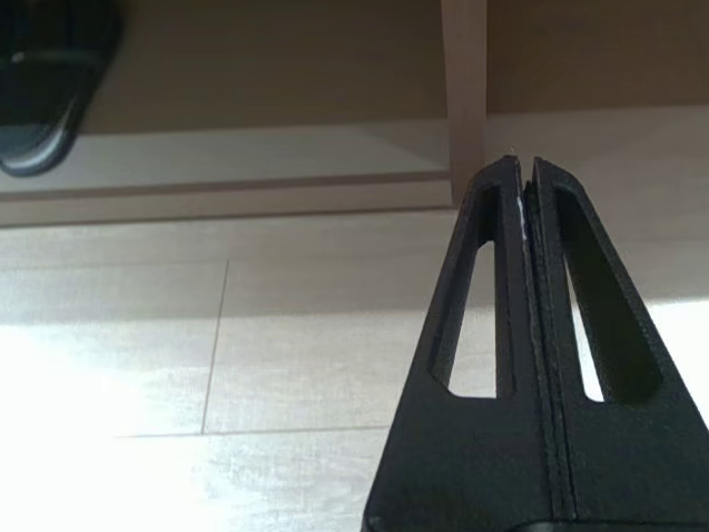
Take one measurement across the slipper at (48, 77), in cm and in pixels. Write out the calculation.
Actual span ≈ 10.0 cm
Opposite edges: (13, 62), (90, 97)
Span in the image = √((90 - 13)² + (97 - 62)²) = 85 px
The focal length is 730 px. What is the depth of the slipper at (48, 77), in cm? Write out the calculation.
Distance = focal length × actual span / span in the image = 730 × 10.0 / 85 = 85.9 cm
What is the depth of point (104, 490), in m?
0.693
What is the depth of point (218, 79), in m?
0.863
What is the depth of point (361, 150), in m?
0.803
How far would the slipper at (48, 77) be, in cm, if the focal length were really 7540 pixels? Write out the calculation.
Distance = focal length × actual span / span in the image = 7540 × 10.0 / 85 = 887.1 cm
